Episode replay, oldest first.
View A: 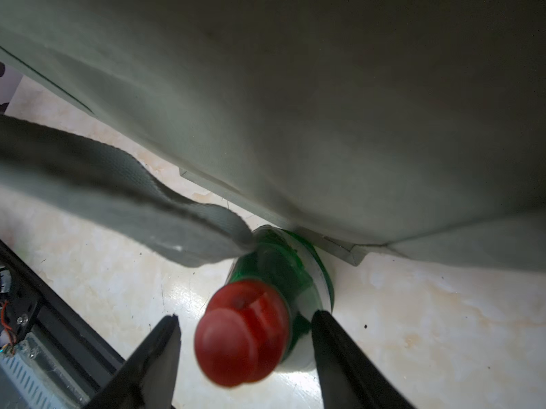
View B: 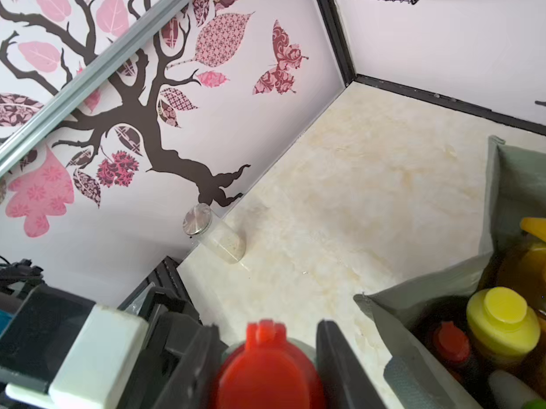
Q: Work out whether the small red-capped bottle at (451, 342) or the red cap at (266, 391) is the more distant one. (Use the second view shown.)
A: small red-capped bottle
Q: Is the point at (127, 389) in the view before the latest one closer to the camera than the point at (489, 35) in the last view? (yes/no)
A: Yes.
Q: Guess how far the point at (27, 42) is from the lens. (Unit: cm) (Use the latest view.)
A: 45
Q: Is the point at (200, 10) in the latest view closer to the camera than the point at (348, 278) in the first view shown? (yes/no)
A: No.
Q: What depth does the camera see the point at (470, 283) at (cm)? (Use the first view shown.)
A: 24
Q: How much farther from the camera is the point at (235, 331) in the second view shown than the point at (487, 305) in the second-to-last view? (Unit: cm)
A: 40
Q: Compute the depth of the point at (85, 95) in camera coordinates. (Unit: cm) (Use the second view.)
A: 52
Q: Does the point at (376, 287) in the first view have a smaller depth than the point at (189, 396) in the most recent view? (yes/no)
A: No.
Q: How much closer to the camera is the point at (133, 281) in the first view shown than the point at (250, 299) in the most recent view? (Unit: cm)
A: 35
